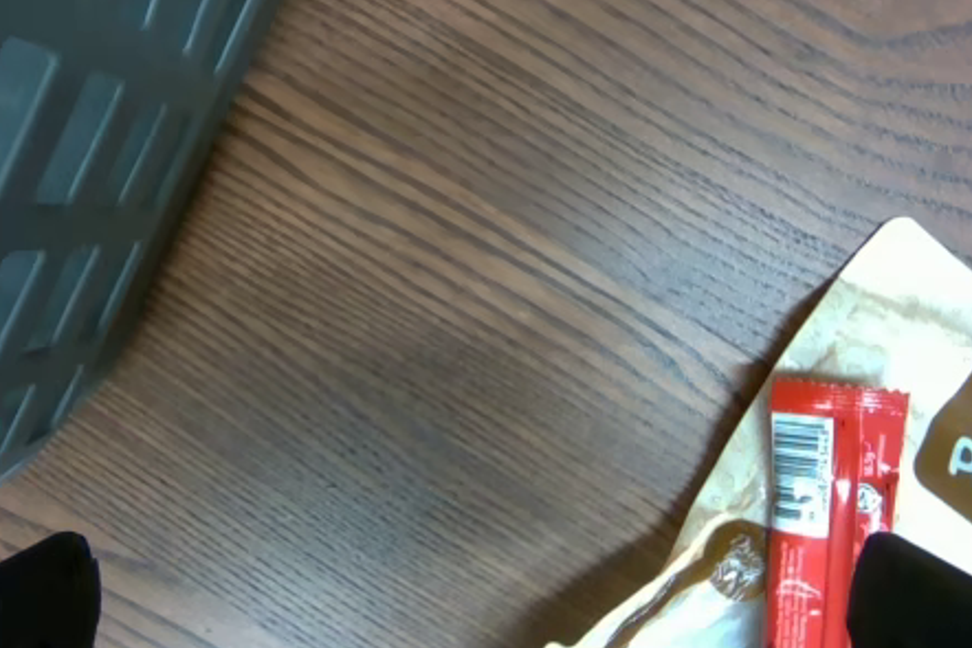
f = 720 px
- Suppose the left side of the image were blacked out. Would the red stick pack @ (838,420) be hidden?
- No.
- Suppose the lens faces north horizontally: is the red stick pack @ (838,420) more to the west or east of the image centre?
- East.
